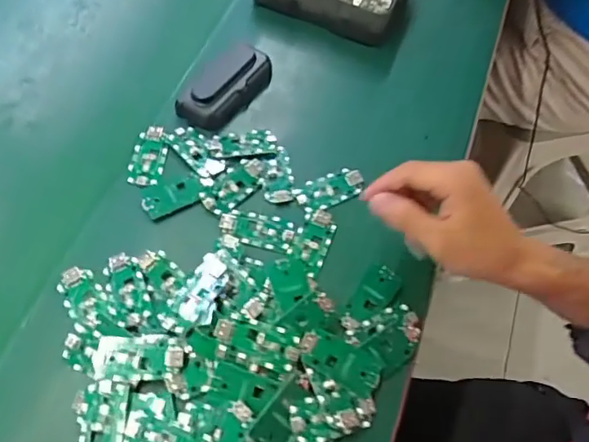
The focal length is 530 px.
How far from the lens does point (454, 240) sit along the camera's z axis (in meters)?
0.39

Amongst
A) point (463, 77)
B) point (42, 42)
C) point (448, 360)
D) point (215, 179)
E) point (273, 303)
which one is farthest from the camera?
point (448, 360)

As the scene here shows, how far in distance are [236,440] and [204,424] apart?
0.090ft

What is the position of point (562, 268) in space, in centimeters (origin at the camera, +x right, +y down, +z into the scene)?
(19.8, 3.5, 39.0)

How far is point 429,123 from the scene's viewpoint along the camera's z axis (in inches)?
28.18

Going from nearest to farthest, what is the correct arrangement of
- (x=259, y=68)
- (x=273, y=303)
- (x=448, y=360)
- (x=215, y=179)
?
(x=273, y=303)
(x=215, y=179)
(x=259, y=68)
(x=448, y=360)

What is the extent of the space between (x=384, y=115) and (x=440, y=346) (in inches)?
29.55

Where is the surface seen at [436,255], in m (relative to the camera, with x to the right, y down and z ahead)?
(0.105, 0.026, 0.394)

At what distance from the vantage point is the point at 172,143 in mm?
500

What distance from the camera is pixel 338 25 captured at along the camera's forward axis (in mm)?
588

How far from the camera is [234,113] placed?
52.8cm

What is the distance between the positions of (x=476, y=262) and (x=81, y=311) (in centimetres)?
30.7

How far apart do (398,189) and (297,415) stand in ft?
0.60

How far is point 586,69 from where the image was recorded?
0.76m

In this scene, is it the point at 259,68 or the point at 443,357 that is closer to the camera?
the point at 259,68

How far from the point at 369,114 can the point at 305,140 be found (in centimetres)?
9.7

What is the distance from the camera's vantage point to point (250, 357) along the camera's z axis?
0.40 meters

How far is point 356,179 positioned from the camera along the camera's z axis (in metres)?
0.50

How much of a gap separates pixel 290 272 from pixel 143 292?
0.12 m

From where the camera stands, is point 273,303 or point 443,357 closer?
point 273,303

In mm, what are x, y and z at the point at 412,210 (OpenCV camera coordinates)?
(88, -8, 393)

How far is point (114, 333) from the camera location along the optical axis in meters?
0.40
